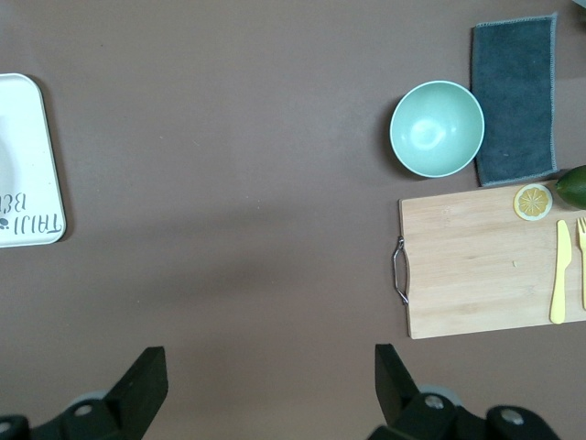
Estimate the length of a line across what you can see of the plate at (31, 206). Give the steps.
Actual span ~ 25.9 cm
Edge pixels: (32, 81), (32, 244)
Apparent span = 244 - 81 = 163 px
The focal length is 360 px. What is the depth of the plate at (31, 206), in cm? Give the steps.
Depth = focal length * actual span / apparent span = 360 * 25.9 / 163 = 57.2 cm
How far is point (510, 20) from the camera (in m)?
0.52
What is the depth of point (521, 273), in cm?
57.0
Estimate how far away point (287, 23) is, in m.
0.53
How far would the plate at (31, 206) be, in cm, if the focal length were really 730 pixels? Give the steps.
Depth = focal length * actual span / apparent span = 730 * 25.9 / 163 = 116.0 cm
